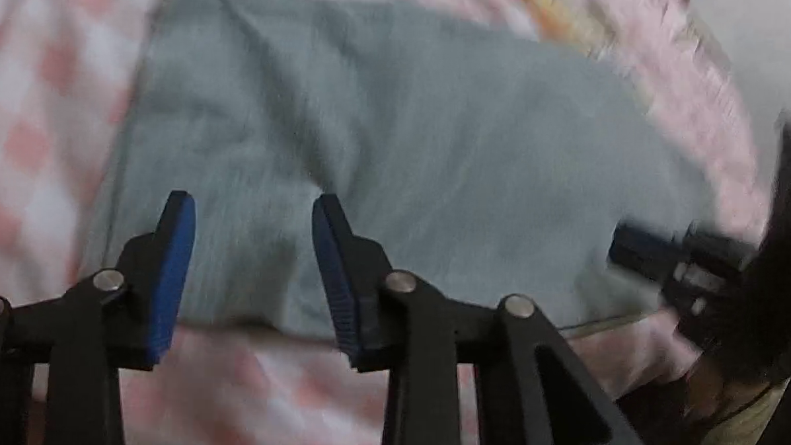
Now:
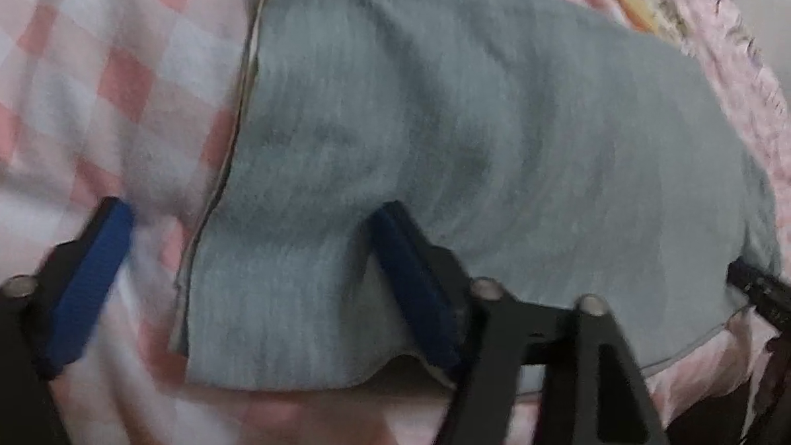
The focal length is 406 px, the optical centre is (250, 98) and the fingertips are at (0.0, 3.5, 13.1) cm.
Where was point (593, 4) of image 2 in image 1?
[493, 14]
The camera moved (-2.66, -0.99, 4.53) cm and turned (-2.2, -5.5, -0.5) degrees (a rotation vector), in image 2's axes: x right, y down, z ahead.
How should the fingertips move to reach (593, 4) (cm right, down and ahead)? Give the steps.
In image 1: (493, 14)
Lens distortion: too large to triangulate
Depth: about 20.2 cm
Right of the camera: about 24.0 cm
Down from the camera: about -6.6 cm
From the fingertips = (right, down, depth) - fingertips = (24.0, -6.6, 20.2) - (0.0, 3.5, 13.1) = (24.0, -10.1, 7.1) cm
Between the fingers? no
